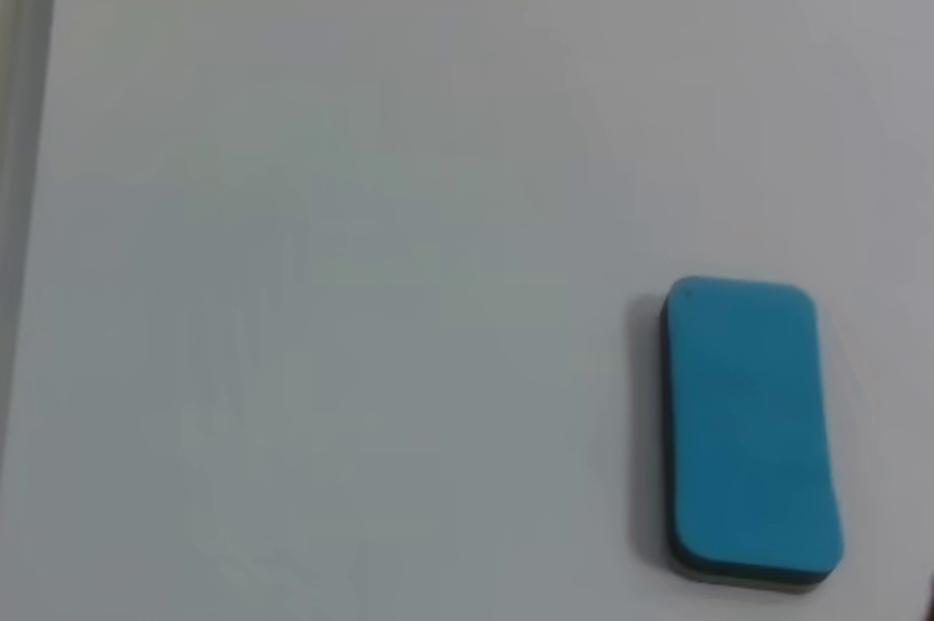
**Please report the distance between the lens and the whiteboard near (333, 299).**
That's 18.1 inches.

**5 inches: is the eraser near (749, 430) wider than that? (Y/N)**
N

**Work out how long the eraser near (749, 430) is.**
close to 4.3 inches

